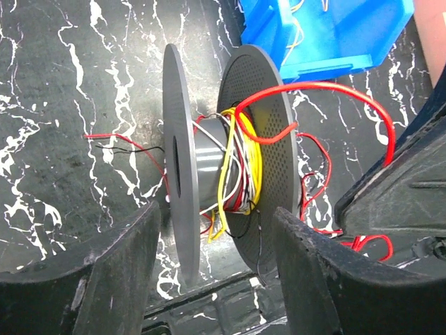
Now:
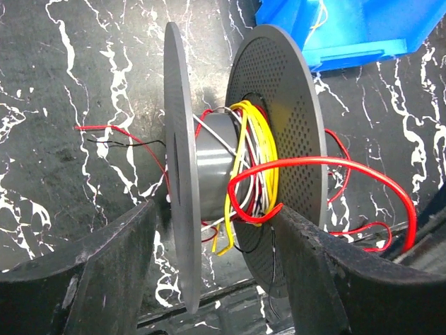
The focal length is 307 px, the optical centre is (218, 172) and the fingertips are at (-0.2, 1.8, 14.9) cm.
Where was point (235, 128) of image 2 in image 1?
[224, 130]
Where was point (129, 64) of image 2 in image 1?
[131, 80]
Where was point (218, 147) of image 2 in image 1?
[211, 146]
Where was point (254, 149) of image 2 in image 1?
[241, 146]
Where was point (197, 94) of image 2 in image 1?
[191, 105]
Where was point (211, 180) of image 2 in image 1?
[207, 173]
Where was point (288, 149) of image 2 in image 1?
[268, 144]
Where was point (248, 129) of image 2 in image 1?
[236, 129]
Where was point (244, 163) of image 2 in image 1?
[233, 158]
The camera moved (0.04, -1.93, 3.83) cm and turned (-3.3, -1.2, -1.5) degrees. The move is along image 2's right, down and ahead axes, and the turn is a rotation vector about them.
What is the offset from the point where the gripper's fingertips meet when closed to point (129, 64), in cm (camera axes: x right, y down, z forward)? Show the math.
In image 1: (131, 80)
Lens distortion: small
Without the rotation = (131, 80) rotated by (3.3, 1.2, 1.5) degrees = (139, 59)
Shift in x = 139 − 129 = 10 px
Pixels from centre = 139 − 218 = -79 px
Depth = (focal length × move right − pixels from centre × move ahead) / shift = (307 × 0.04 − (-79) × 3.83) / 10 = (12.28 − (-302.57)) / 10 = 314.85 / 10 = 31.5 cm
Right of the camera = (x − centre x) × depth / focal length = (129 − 218) × 31.5 / 307 = -9.1 cm
Down from the camera = (y − centre y) × depth / focal length = (64 − 172) × 31.5 / 307 = -11.1 cm
Offset = (right, down, depth) − fingertips = (-9.1, -11.1, 31.5) − (-0.2, 1.8, 14.9) = (-8.9, -12.9, 16.6) cm
Between the fingers? no
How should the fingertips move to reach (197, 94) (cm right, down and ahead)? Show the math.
In image 1: (191, 105)
Lens distortion: small
Without the rotation = (191, 105) rotated by (3.3, 1.2, 1.5) degrees = (199, 86)
Shift in y = 86 − 94 = -8 px, too small to triangulate
Depth ≈ 32.9 cm
Right of the camera = (x − centre x) × depth / focal length = (197 − 218) × 32.9 / 307 = -2.3 cm
Down from the camera = (y − centre y) × depth / focal length = (94 − 172) × 32.9 / 307 = -8.4 cm
Offset = (right, down, depth) − fingertips = (-2.3, -8.4, 32.9) − (-0.2, 1.8, 14.9) = (-2.1, -10.2, 18.0) cm
Between the fingers? no
